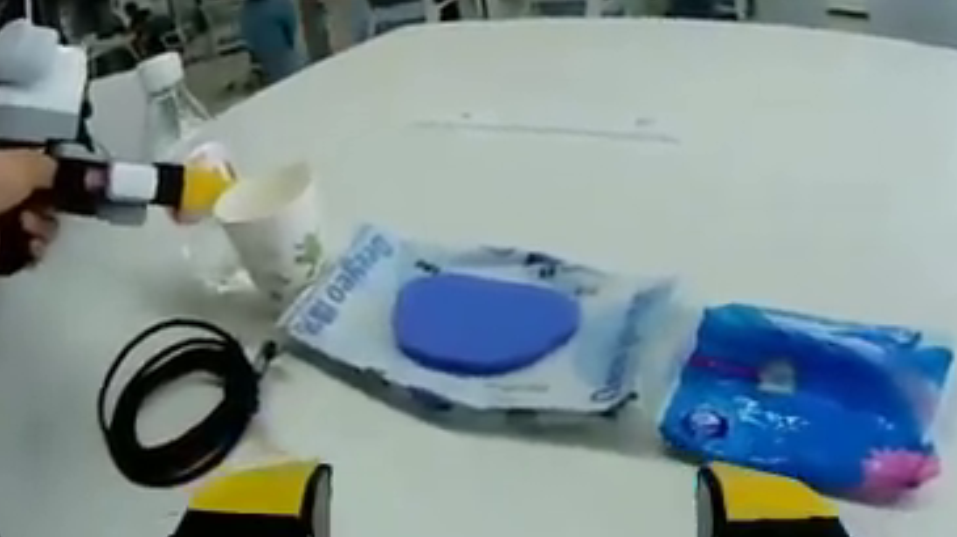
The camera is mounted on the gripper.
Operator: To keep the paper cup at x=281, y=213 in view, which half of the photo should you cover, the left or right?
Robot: Right.
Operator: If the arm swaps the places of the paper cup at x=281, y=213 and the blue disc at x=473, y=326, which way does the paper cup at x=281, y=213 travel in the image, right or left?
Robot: Right.
